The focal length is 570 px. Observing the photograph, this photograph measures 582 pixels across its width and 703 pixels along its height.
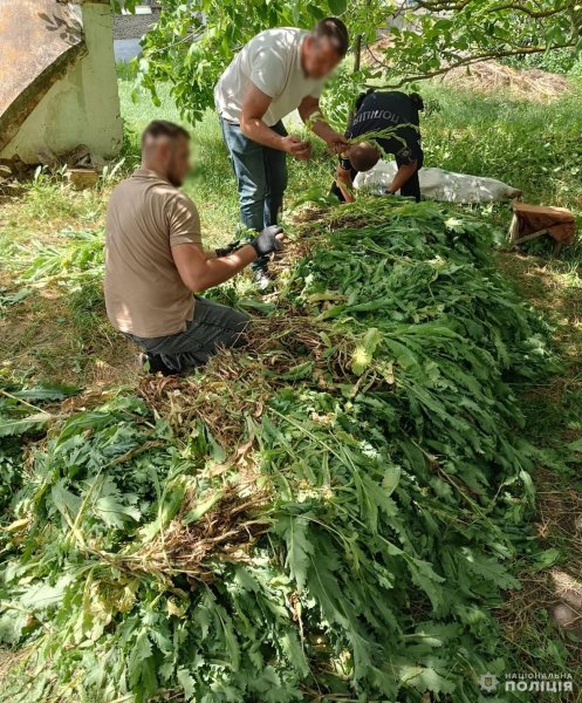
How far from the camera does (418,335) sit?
2998mm

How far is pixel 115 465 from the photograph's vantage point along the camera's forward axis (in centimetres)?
243

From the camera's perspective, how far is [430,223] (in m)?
4.02

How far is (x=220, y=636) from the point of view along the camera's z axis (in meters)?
1.94

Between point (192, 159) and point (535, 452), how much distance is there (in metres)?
2.36

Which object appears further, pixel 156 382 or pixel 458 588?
pixel 156 382

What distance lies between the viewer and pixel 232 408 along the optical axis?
270 cm

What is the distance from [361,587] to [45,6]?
22.6 ft

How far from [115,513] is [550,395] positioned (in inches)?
110

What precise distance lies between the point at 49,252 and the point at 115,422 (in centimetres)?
277

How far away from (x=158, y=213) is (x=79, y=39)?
4.84m

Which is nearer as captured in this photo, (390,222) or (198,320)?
(198,320)

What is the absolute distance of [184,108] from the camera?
20.7 ft

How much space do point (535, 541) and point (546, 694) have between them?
0.72m

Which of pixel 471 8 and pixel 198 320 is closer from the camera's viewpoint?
pixel 198 320

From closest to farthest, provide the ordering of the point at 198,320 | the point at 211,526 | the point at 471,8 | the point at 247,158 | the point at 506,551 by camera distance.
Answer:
1. the point at 211,526
2. the point at 506,551
3. the point at 198,320
4. the point at 247,158
5. the point at 471,8

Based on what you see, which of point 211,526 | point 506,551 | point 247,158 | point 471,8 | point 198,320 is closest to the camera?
point 211,526

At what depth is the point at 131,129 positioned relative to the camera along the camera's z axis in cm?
755

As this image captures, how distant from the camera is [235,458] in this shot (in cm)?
247

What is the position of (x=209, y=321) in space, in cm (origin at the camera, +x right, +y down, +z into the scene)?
(-46, -17, 320)

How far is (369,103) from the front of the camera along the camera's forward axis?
4738mm

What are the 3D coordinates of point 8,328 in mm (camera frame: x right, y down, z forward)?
(-2033, -165, 4141)

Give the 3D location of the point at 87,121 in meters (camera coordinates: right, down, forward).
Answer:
(-2.36, -2.67, 6.66)
